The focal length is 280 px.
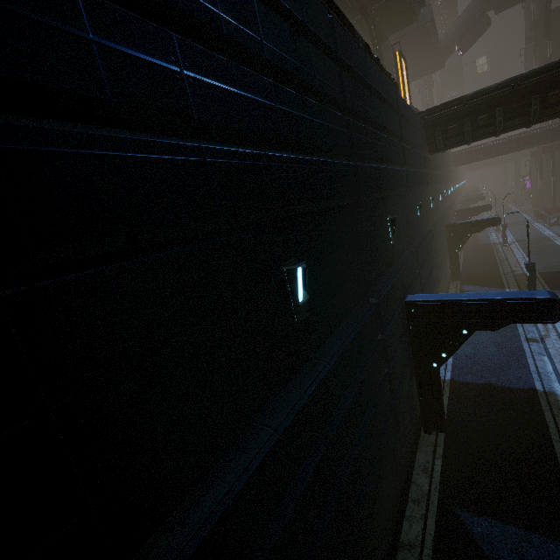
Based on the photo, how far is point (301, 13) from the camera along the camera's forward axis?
443 cm

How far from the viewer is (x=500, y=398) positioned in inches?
415

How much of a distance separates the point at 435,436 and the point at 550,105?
1586 centimetres

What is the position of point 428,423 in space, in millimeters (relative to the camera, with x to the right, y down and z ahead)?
(5090, 4910, 9609)

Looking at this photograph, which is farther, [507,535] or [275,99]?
[507,535]

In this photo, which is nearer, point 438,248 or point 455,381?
point 455,381

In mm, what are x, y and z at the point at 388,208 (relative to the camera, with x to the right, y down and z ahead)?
(3502, -2292, 9000)

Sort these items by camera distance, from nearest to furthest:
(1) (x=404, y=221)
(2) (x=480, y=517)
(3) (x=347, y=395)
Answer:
(3) (x=347, y=395), (2) (x=480, y=517), (1) (x=404, y=221)

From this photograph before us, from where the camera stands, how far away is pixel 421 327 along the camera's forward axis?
8.77 m

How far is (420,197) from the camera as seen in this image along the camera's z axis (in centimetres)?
1456

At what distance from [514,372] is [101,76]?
618 inches

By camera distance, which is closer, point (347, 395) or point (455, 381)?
point (347, 395)

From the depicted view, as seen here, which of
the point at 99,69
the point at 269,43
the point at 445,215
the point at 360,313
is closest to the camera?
the point at 99,69

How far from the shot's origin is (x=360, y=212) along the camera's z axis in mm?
6754

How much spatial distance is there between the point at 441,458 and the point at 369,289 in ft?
20.9

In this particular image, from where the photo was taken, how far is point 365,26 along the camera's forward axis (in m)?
25.1

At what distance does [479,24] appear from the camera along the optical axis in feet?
124

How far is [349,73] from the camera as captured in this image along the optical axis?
21.0 feet

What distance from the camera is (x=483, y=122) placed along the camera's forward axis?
14438 mm

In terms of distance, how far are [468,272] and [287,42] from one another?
27.5 metres

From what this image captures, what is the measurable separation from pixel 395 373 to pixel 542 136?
4414 cm

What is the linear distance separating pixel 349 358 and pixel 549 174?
56408 mm

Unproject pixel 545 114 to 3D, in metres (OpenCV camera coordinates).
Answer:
(12.83, -8.01, 13.52)
